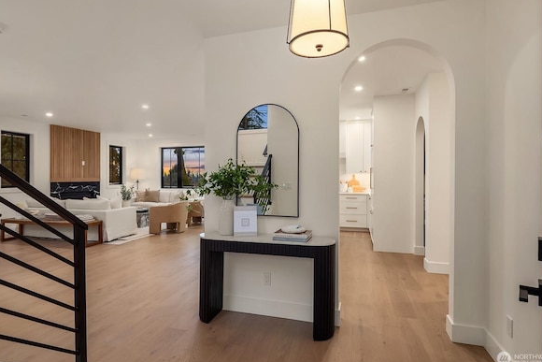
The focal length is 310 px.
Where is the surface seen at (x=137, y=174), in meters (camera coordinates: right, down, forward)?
(-4.67, -0.23, 10.79)

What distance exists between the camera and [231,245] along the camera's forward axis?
262 centimetres

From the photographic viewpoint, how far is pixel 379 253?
517cm

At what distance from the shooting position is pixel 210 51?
9.85ft

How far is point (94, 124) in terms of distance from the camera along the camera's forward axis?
7996 millimetres

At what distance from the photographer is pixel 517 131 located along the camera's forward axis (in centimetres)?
191

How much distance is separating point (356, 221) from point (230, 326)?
16.3ft

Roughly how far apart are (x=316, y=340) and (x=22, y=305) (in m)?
2.85

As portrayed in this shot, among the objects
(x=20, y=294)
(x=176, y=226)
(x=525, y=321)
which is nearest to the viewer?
(x=525, y=321)

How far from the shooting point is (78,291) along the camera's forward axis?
1.75 m

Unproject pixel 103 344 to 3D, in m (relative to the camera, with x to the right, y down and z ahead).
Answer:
(-1.27, 1.24, 2.35)

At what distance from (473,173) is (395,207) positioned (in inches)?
113

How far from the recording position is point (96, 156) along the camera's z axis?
9376mm

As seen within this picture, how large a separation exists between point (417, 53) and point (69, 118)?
7.27 m

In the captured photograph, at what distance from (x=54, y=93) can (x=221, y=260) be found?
13.8ft

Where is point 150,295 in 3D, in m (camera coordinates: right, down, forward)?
(-1.30, 1.23, 3.35)

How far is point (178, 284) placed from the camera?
3.67 meters

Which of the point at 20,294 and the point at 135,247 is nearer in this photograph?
the point at 20,294

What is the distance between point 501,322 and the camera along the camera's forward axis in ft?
6.97

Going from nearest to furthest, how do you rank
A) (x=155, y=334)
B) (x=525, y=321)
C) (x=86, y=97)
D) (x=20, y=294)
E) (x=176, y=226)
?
(x=525, y=321) → (x=155, y=334) → (x=20, y=294) → (x=86, y=97) → (x=176, y=226)

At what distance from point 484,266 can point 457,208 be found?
462mm

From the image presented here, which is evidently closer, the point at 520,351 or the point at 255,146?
the point at 520,351

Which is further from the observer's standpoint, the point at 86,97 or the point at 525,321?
the point at 86,97
